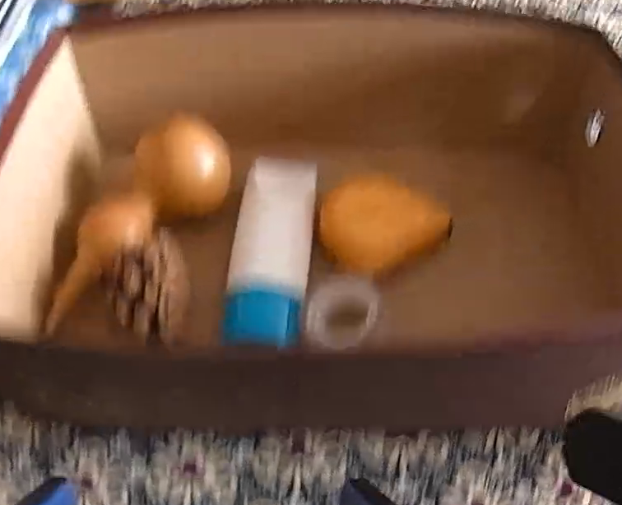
Prompt: Say the depth of the surface at x=353, y=25.
A: 12.8 inches
B: 94.6 inches
C: 48.6 inches
D: 24.9 inches
Response: A

Prompt: How far does the camera sit from the surface at x=326, y=71?
A: 13.7 inches
B: 27.8 inches
C: 56.5 inches
D: 6.7 inches
Response: A

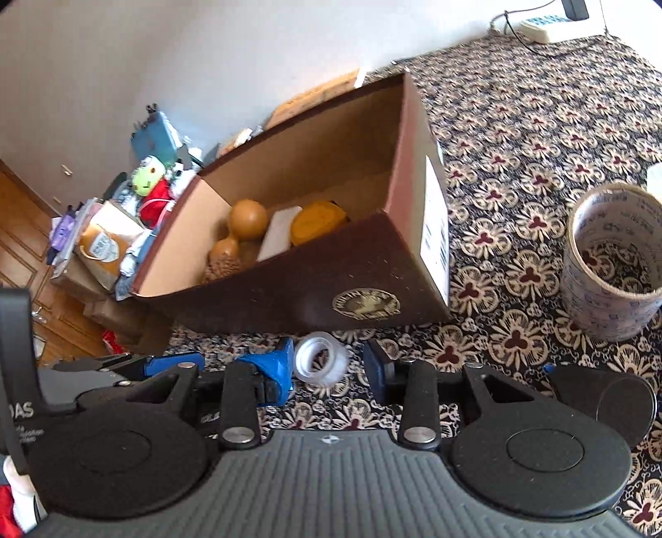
Prompt: Say the depth of the surface at x=370, y=110.
A: 4.3 inches
B: 11.1 inches
C: 2.7 inches
D: 6.9 inches
Response: B

Prompt: How far does the camera sit from the surface at x=268, y=49?
A: 23.0 inches
B: 11.1 inches
C: 47.9 inches
D: 99.7 inches
Response: A

